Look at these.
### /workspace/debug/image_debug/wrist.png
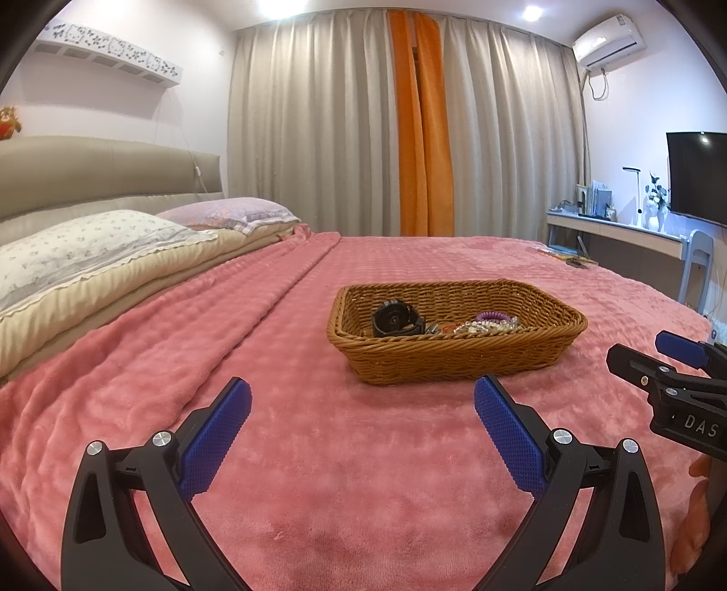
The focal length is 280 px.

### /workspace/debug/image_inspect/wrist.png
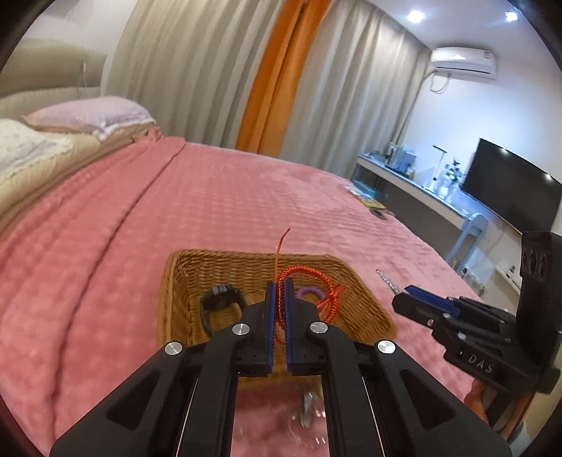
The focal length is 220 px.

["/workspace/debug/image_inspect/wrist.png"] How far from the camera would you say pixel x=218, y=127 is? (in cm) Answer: ~164.5 cm.
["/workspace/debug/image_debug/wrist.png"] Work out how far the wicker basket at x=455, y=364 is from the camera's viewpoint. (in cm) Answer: ~25.7 cm.
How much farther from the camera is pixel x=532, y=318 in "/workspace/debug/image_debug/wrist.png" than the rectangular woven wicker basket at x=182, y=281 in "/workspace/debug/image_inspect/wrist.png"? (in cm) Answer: 7.7 cm.
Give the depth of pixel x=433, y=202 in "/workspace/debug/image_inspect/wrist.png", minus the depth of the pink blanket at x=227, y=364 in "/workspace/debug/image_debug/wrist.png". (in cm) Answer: 96.2 cm.
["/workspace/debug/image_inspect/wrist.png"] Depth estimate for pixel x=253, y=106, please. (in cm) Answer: ~164.4 cm.
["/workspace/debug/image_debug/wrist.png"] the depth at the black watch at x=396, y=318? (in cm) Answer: ~34.8 cm.
